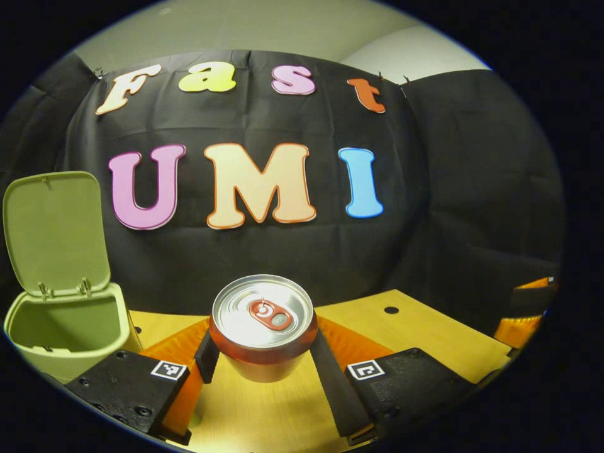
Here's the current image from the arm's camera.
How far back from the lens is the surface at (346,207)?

0.656 metres or so.

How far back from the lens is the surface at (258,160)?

0.581 metres or so.

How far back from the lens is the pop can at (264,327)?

0.095 metres or so.

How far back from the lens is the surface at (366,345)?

0.093 metres or so.

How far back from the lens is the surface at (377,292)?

0.719 metres or so.

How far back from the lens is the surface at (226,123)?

0.544 metres or so.

